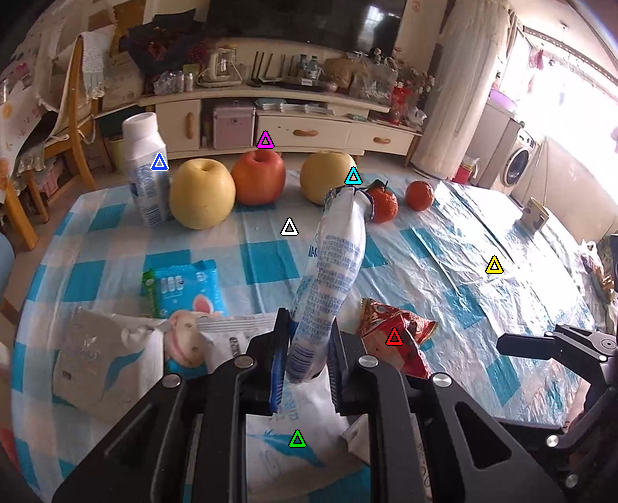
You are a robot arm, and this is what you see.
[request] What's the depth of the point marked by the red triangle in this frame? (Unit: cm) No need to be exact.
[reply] 17 centimeters.
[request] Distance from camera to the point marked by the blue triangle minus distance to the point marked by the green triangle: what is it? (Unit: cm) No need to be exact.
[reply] 9 centimeters.
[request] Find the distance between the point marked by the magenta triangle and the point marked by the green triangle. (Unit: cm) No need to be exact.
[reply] 133 centimeters.
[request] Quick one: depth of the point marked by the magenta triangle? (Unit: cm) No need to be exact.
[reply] 120 centimeters.
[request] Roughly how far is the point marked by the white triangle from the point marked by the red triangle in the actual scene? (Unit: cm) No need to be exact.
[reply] 18 centimeters.
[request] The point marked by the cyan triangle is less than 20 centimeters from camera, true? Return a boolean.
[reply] False
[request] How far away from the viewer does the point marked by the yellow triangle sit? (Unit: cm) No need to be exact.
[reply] 33 centimeters.
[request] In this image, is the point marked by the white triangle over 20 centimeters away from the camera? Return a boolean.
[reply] True
